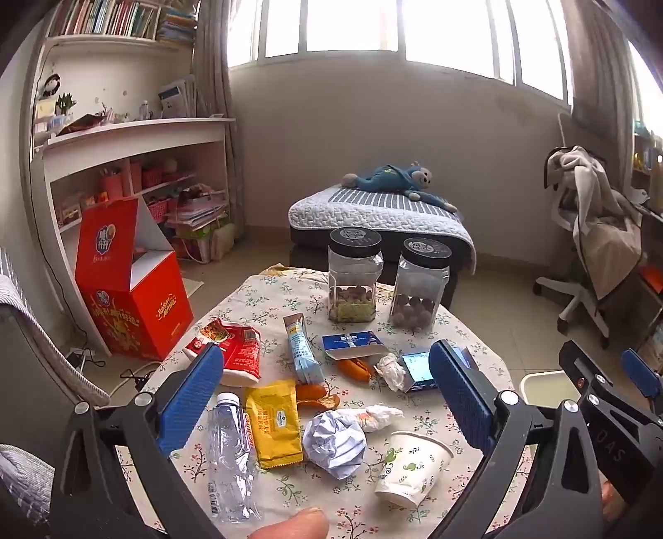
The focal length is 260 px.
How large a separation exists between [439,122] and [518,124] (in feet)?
1.499

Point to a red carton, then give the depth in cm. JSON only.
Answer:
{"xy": [132, 285], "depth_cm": 54.8}

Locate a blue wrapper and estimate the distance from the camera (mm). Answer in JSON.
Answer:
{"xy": [302, 353], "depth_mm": 353}

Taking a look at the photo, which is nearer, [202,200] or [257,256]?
[202,200]

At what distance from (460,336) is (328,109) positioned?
117.2 cm

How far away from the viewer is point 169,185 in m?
1.125

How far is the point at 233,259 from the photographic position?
129.9cm

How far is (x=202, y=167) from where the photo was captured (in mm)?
1245

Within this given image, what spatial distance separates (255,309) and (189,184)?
115.1cm

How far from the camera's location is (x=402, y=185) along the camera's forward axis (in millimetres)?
944

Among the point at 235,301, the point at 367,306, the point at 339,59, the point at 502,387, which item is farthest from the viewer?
the point at 339,59

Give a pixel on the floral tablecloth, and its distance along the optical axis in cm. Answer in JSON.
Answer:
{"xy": [289, 493], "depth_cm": 21.4}

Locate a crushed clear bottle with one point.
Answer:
(232, 452)

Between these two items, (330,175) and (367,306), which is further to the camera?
(330,175)

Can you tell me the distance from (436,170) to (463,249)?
0.657m

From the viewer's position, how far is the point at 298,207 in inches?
31.95

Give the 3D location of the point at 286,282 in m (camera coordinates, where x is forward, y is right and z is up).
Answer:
(0.595, -0.094, -0.019)

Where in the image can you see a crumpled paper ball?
(333, 441)

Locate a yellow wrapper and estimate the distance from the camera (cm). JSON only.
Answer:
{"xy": [275, 422], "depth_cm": 28.8}

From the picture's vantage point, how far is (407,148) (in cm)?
110.1

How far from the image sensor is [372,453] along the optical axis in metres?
0.265

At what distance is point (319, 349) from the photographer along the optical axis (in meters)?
0.431

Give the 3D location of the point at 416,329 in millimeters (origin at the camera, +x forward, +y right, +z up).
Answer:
(471, 176, -107)
